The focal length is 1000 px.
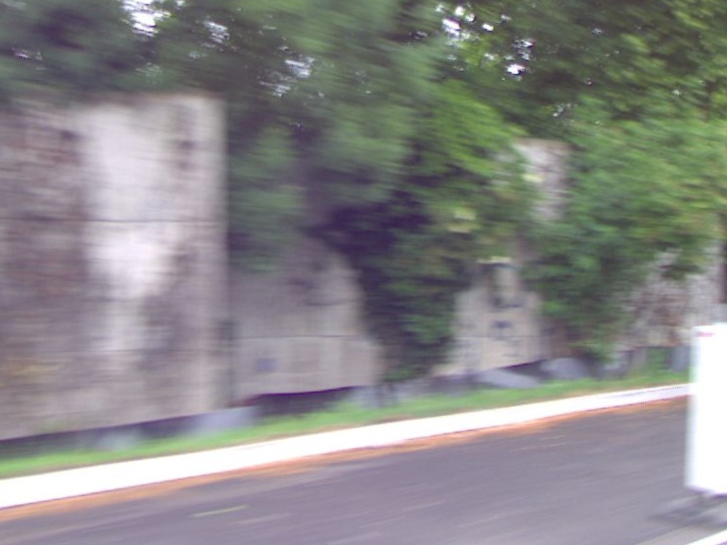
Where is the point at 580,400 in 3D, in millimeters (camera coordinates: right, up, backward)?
(2581, -1508, -12813)

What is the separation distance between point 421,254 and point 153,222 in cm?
468

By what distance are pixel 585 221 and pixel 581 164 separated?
1.68 metres

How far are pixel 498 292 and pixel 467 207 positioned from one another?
2088 millimetres

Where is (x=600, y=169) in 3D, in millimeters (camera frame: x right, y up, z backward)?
(3340, 1432, -15212)

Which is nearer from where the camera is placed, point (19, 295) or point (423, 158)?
point (19, 295)

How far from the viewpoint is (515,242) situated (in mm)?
14787

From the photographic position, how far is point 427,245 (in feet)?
49.3

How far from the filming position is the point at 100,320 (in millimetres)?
11552

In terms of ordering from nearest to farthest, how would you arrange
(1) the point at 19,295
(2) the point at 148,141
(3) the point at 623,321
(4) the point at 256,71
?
(1) the point at 19,295 < (2) the point at 148,141 < (4) the point at 256,71 < (3) the point at 623,321

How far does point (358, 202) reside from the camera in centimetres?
1592

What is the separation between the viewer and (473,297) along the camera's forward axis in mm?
15899

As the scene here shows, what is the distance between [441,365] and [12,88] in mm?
7979

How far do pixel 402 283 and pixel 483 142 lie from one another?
2309 mm

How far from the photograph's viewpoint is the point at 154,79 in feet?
42.1

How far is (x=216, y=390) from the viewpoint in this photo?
11.8 m

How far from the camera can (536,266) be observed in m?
16.2

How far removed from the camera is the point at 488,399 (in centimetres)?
1188

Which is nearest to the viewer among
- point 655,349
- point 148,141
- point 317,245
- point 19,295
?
point 19,295

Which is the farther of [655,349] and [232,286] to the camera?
[655,349]

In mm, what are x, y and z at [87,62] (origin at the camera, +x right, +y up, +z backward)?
(-3186, 2357, -11217)

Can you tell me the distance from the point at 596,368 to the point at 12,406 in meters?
8.92

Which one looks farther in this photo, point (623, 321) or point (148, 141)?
point (623, 321)
